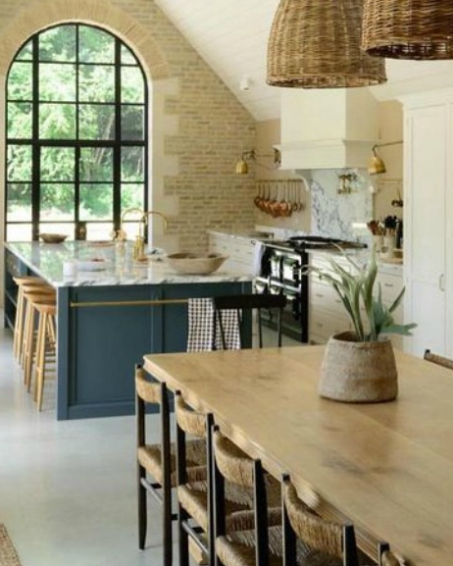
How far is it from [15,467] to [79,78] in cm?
807

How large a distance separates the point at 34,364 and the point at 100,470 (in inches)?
108

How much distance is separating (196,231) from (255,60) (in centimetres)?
263

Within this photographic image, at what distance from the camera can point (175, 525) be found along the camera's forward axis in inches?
186

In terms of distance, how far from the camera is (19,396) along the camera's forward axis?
7517 mm

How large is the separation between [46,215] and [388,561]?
1125cm

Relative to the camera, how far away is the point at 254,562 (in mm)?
3025

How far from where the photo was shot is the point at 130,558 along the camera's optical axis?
4.32m

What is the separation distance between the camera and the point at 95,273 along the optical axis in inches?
283

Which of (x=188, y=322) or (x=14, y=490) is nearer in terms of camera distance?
(x=14, y=490)

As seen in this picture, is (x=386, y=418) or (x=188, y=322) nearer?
(x=386, y=418)

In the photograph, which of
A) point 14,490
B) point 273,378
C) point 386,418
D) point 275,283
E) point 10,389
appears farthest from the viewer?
point 275,283

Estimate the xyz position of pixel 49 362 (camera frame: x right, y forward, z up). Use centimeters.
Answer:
(-148, 848, -66)

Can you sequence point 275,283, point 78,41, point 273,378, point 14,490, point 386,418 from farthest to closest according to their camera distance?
point 78,41
point 275,283
point 14,490
point 273,378
point 386,418

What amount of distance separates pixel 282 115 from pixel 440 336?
164 inches

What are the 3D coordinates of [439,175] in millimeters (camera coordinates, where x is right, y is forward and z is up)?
(1520, 7109, 769)

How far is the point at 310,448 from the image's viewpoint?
116 inches

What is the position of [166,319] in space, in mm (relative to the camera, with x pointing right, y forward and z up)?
(-423, 7085, -254)

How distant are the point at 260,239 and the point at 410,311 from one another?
12.6 feet

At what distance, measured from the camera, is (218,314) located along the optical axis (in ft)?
18.1

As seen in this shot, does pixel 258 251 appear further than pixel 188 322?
Yes

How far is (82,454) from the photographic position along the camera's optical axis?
5.94 m

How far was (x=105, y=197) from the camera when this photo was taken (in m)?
13.2
